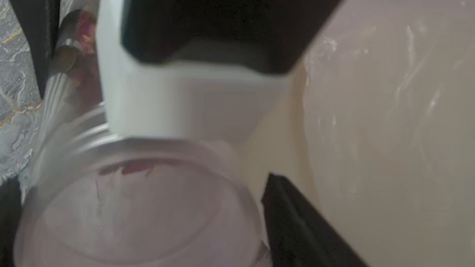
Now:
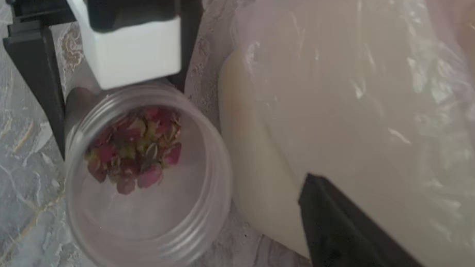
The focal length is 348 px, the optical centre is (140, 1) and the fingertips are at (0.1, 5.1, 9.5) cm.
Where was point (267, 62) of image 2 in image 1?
[339, 71]
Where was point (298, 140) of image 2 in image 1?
[350, 193]
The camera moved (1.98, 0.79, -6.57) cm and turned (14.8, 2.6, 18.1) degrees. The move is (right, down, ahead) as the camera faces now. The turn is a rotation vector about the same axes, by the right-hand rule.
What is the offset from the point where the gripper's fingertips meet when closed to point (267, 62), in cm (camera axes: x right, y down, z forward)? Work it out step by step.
In image 1: (339, 71)
Lens distortion: small
Corrected for the turn = (339, 71) rotated by (-14.8, -2.6, -18.1) degrees = (357, 99)
Parallax in x = 357 − 267 = 90 px
Pixels from centre = 357 − 140 = 217 px
Depth = (focal length × move right − pixels from centre × move ahead) ÷ parallax = (348 × 1.98 − 217 × (-6.57)) ÷ 90 = (689.04 − (-1425.69)) ÷ 90 = 2114.73 ÷ 90 = 23.5 cm
Right of the camera ≈ 8.6 cm
Down from the camera ≈ 3.9 cm
From the fingertips = (right, down, depth) − fingertips = (8.6, 3.9, 23.5) − (0.1, 5.1, 9.5) = (8.5, -1.2, 14.0) cm
If I closed now, would that point be between the fingertips? no
